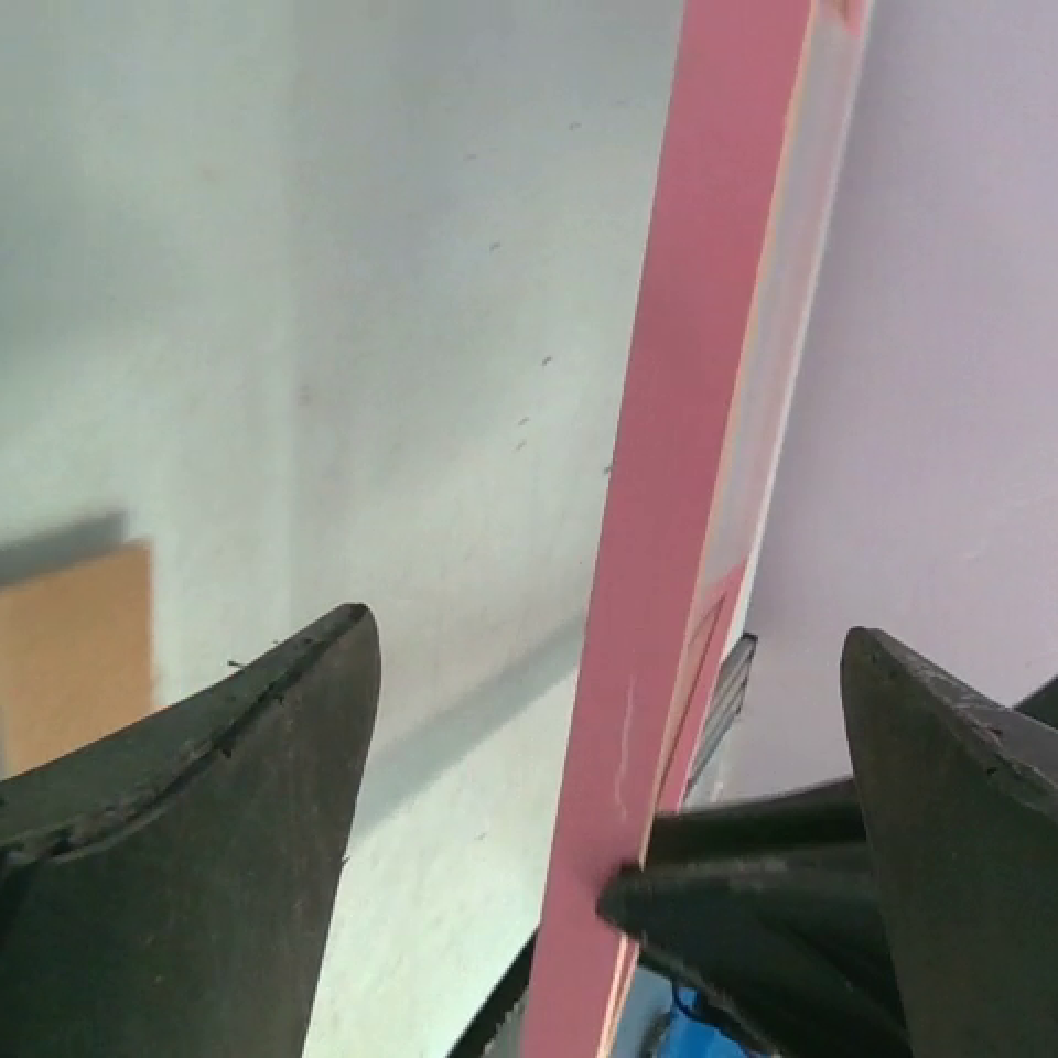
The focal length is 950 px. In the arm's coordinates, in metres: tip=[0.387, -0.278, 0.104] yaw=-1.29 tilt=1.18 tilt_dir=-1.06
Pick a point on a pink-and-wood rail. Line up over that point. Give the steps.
Pink-and-wood rail: pixel (770, 60)
Going straight down, the gripper lands at: (159, 511)
Offset right in the picture ~ 0.066 m
Offset up in the picture ~ 0.073 m
Picture right, in the arm's axes = (cos(yaw), sin(yaw)) = (cos(-1.29), sin(-1.29)) = (0.277, -0.961)
Picture up, in the arm's axes = (-sin(yaw), cos(yaw)) = (0.961, 0.277)
Move = offset right * picture right + offset up * picture up = 0.066 * (0.277, -0.961) + 0.073 * (0.961, 0.277) = (0.088, -0.043) m
Target = tip + move = (0.387, -0.278) + (0.088, -0.043) = (0.475, -0.321) m
Length of the move = sqrt(0.088**2 + (-0.043)**2) = 0.098 m
Already lined up (within 0.02 m)? 0.098 >= 0.02, so no
